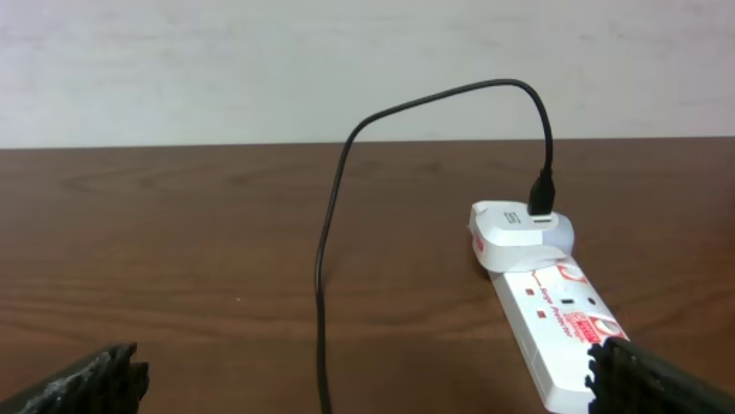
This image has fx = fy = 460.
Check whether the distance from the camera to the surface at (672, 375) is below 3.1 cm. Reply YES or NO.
NO
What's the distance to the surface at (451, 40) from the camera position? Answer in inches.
21.9
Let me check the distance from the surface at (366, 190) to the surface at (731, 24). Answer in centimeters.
48.4
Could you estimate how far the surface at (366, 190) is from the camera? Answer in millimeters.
491
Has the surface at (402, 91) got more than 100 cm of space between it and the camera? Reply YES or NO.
NO
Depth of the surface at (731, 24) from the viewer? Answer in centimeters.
56.0
